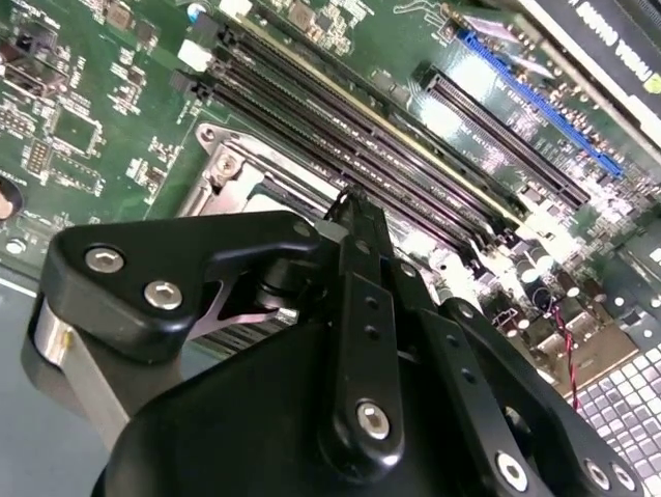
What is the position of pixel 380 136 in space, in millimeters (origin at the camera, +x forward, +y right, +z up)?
(166, 20, 45)

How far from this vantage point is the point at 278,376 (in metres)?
0.07

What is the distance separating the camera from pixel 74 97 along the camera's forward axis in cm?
15.9

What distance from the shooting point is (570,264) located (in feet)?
0.68

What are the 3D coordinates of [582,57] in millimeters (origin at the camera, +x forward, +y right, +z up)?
(88, 55, 42)

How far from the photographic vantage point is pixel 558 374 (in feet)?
0.72

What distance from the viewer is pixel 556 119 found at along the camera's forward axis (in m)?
0.16

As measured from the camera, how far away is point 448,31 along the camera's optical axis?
14.7 centimetres

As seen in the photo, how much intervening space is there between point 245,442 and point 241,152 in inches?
5.14

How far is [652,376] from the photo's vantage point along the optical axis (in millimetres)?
262

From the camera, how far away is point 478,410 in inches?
3.00

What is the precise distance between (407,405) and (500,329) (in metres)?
0.16

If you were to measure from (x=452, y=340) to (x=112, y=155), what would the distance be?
156 mm

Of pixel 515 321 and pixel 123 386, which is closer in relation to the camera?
pixel 123 386

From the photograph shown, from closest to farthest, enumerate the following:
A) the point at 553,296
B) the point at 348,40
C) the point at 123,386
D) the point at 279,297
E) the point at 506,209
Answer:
the point at 123,386, the point at 279,297, the point at 348,40, the point at 506,209, the point at 553,296

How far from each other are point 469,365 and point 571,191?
0.12 metres

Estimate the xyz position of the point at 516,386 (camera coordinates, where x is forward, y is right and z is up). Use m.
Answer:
(0.099, 0.045, -0.033)

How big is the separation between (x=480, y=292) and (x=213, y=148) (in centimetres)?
15.1

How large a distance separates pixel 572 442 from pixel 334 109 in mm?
130

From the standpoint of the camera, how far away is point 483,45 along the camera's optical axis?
137 millimetres

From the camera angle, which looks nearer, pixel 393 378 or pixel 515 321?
pixel 393 378

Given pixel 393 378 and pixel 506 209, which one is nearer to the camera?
pixel 393 378

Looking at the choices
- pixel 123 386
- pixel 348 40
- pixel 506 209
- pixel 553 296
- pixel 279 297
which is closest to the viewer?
pixel 123 386
